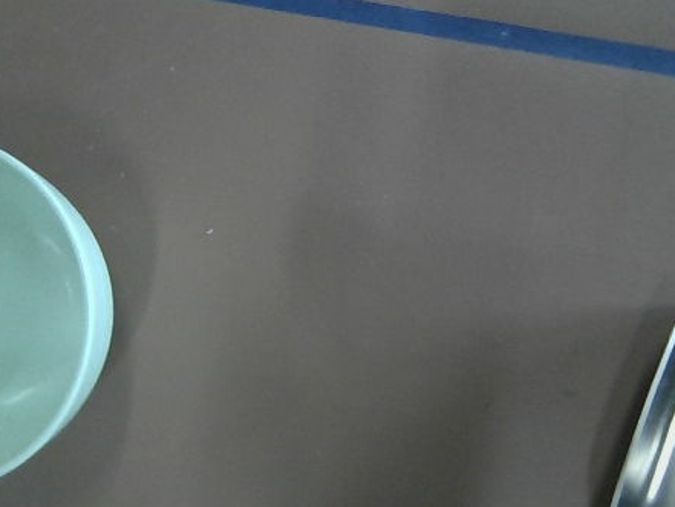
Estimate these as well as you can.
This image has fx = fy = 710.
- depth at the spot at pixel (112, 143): 32.4 centimeters
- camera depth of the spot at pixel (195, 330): 31.2 centimeters
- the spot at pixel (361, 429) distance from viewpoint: 29.5 centimeters
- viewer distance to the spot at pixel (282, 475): 30.1 centimeters
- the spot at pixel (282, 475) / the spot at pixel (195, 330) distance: 7.4 centimeters
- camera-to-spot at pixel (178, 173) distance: 31.7 centimeters
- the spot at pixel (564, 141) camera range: 28.6 centimeters
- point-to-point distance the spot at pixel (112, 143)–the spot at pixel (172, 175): 3.2 centimeters
